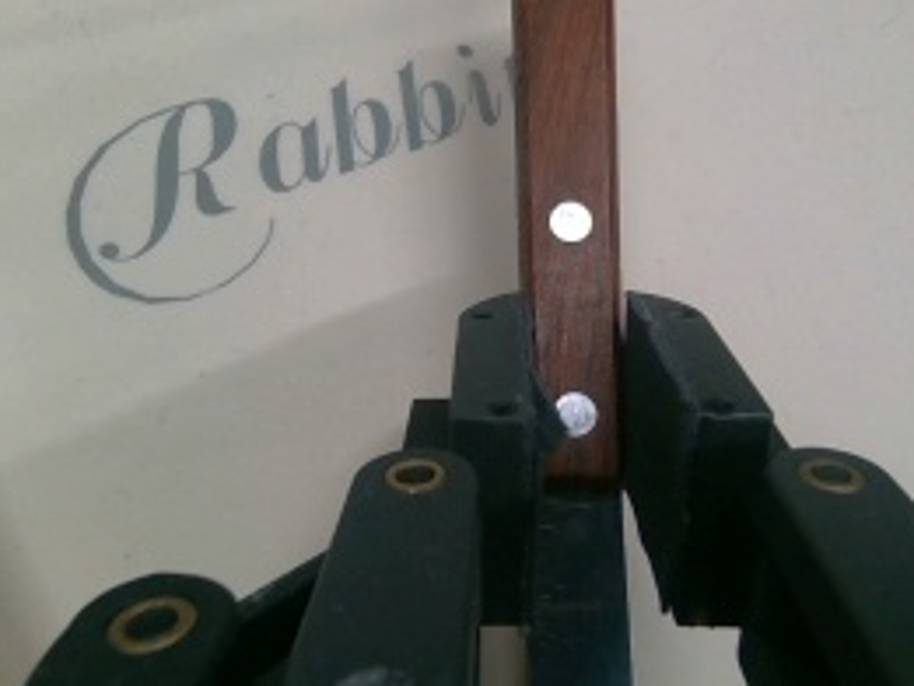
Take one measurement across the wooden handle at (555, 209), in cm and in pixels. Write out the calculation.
Real size: about 1.3 cm
Opposite edges: (518, 211), (616, 208)
Size in the image = sqrt((616 - 518)^2 + (211 - 208)^2) = 98 px
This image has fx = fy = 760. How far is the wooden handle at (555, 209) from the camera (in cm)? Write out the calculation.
Depth = focal length * real size / size in the image = 760 * 1.3 / 98 = 10.1 cm
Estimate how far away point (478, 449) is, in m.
0.077
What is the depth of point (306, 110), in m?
0.128
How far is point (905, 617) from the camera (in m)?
0.055
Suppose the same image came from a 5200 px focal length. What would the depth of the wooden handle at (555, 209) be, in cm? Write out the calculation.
Depth = focal length * real size / size in the image = 5200 * 1.3 / 98 = 69.0 cm
